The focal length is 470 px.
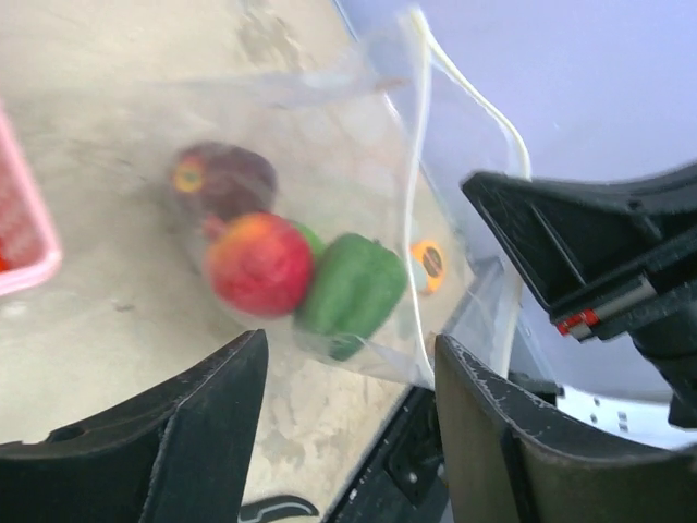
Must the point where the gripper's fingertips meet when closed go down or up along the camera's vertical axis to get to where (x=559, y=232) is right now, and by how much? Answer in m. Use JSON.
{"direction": "up", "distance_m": 0.040}

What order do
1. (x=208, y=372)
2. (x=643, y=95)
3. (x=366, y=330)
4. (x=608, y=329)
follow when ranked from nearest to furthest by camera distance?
(x=208, y=372)
(x=608, y=329)
(x=366, y=330)
(x=643, y=95)

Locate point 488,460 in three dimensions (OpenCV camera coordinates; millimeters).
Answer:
(24, 34, 79)

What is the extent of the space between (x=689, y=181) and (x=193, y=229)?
347 mm

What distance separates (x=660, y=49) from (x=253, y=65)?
440 mm

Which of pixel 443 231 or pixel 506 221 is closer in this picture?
pixel 506 221

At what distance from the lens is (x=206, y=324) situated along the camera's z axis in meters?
0.39

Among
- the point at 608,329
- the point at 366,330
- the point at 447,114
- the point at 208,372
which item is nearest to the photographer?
the point at 208,372

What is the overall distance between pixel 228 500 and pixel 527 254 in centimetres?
19.2

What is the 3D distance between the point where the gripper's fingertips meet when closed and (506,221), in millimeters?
133

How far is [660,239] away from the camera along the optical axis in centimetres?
20.9

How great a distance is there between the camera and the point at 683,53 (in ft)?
1.59

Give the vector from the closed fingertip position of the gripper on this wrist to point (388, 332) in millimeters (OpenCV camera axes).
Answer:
(27, 25, 178)

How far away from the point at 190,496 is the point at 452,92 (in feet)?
2.12

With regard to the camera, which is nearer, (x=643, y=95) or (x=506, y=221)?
(x=506, y=221)

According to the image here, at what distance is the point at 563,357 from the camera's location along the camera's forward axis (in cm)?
77.4

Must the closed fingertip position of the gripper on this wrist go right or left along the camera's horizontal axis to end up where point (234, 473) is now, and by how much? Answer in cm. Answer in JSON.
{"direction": "left", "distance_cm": 2.8}

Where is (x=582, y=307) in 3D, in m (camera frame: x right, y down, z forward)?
(0.115, 0.023, 0.224)

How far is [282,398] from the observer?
1.402ft

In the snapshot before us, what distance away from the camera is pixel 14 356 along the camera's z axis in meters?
0.30

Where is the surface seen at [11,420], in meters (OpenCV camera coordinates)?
(-0.205, 0.096, 0.293)

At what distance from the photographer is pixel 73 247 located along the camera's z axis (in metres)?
0.34

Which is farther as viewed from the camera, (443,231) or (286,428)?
(443,231)

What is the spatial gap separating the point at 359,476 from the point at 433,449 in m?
0.11

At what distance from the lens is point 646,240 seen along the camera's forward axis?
0.21 meters

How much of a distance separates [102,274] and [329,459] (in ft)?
0.85

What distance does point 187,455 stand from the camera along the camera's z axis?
0.276 feet
